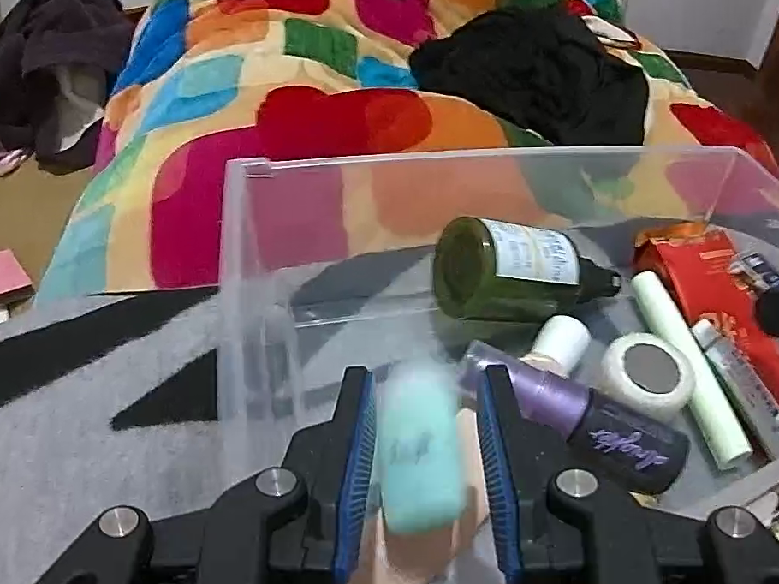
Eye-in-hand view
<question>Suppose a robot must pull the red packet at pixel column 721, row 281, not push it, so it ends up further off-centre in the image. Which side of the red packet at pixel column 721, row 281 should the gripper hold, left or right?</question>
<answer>Right.</answer>
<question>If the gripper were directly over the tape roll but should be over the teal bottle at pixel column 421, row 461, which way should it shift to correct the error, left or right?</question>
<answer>Left.</answer>
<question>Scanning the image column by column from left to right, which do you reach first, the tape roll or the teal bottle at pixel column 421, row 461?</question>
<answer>The teal bottle.</answer>
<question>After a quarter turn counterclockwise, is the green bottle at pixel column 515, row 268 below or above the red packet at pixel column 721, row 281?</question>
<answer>Below.</answer>
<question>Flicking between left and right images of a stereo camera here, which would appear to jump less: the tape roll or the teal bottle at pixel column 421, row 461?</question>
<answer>The tape roll.</answer>
